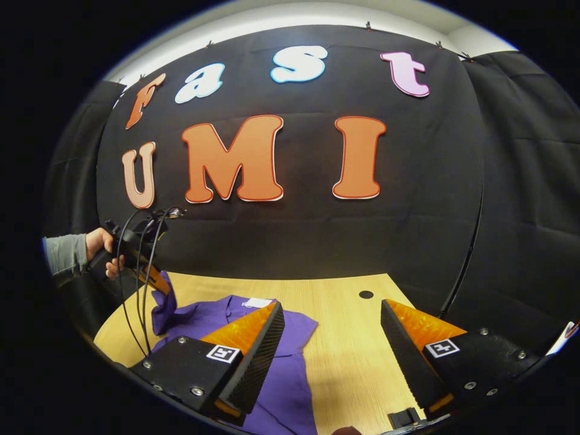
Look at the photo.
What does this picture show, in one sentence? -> It shows a wide-angle view of a gripper and a hand-held device working with a piece of clothing on a wooden table in front of a black backdrop with big letters.
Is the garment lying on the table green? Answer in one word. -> Purple.
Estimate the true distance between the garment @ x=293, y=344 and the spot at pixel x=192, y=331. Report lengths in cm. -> 28.6 centimetres
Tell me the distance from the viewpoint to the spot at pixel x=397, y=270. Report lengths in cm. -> 70.0 centimetres
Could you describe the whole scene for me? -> A garment lies on a light wooden table, with a gripper's two black and orange jaws reaching in from the bottom of the view. On the left, a person's hand holds another black device with cables, which is at one end of the garment. Behind the table hangs a black cloth decorated with large letters reading "Fast UMI".
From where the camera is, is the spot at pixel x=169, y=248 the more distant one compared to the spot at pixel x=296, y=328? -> Yes
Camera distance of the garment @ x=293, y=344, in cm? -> 37.4 centimetres
